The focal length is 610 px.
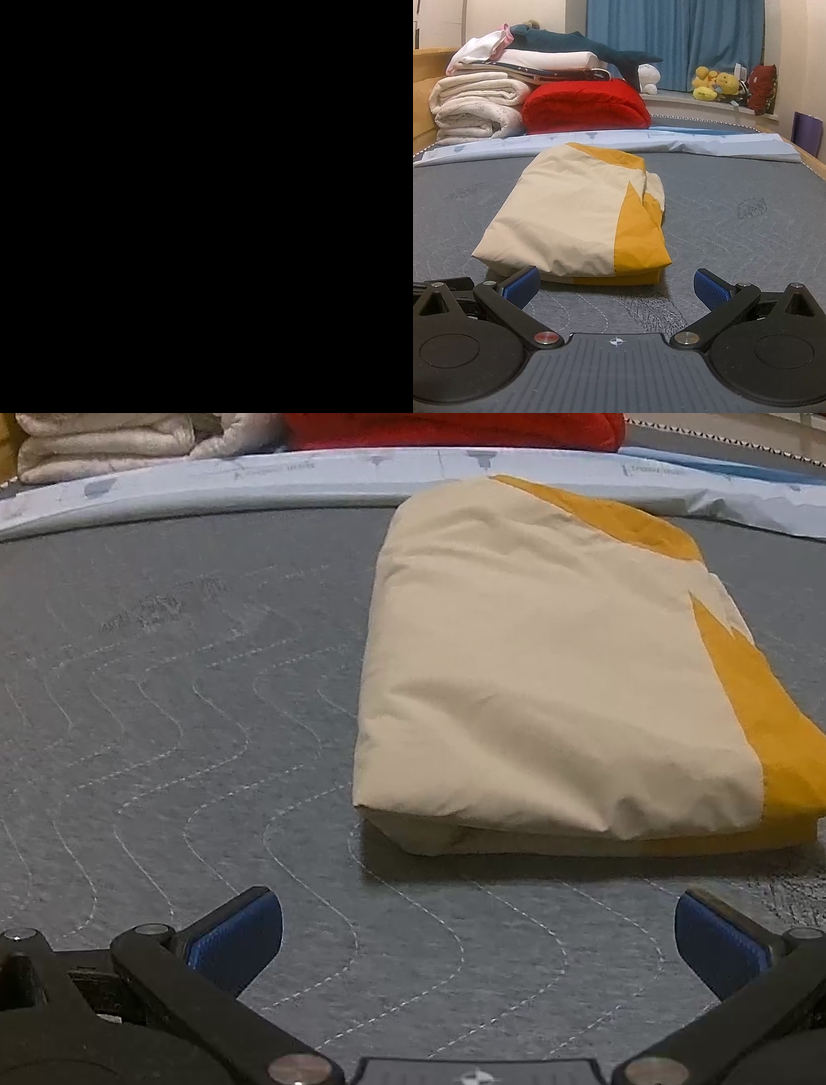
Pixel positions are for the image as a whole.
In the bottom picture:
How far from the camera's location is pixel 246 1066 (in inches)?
2.52

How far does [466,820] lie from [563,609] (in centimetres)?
18.3

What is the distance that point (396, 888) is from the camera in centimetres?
34.0

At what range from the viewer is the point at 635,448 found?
104.4cm

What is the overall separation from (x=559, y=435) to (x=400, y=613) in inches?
28.27

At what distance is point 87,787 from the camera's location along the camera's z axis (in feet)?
1.31

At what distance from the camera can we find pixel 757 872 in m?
0.33

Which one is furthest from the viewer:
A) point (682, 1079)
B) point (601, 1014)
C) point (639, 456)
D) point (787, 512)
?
point (639, 456)

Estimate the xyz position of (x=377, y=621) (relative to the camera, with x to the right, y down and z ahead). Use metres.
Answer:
(-0.026, -0.090, 0.423)

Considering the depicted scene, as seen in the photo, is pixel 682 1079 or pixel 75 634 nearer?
pixel 682 1079

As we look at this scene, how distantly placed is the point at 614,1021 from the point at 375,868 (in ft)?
0.52

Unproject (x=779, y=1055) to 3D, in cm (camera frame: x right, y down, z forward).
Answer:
(4.2, 3.6, 5.5)

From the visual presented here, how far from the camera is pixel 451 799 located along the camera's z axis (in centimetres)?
31.3

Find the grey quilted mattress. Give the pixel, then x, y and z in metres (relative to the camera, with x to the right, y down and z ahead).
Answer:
(92, 710), at (-0.274, -0.033, 0.466)

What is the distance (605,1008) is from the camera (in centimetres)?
27.6

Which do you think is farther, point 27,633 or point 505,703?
point 27,633

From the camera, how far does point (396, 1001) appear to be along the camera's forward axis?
0.940 ft

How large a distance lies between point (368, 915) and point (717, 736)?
224 millimetres
